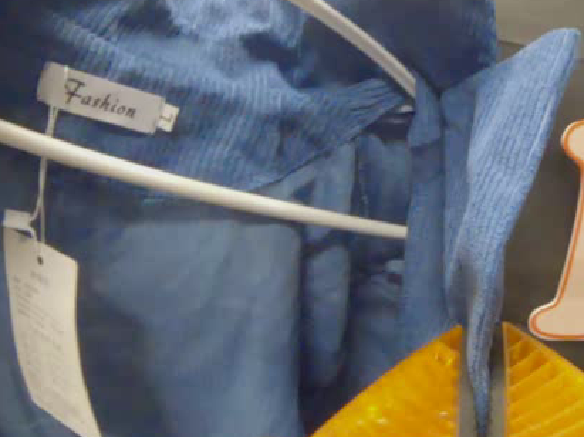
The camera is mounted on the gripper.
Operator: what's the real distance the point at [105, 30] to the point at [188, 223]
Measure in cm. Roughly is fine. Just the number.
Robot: 9
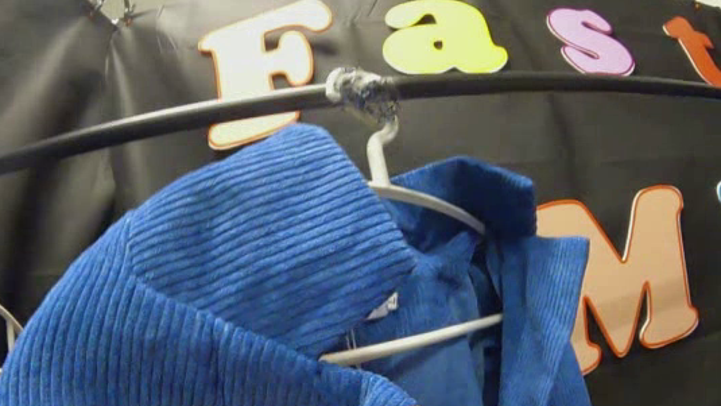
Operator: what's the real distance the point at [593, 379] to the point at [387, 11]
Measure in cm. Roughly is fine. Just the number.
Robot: 85
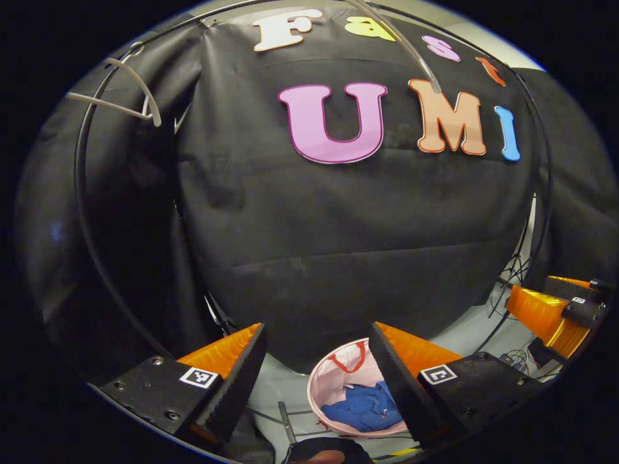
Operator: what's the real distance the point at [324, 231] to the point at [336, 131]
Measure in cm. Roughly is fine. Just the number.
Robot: 32
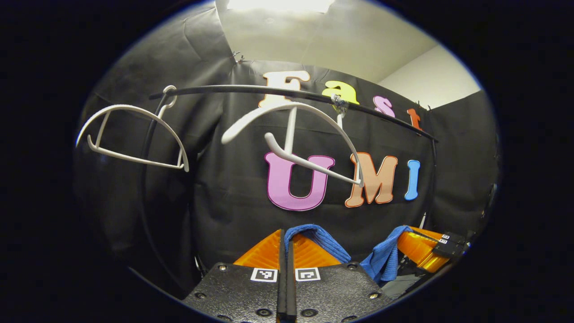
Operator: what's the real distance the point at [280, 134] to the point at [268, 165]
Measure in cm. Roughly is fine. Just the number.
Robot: 17
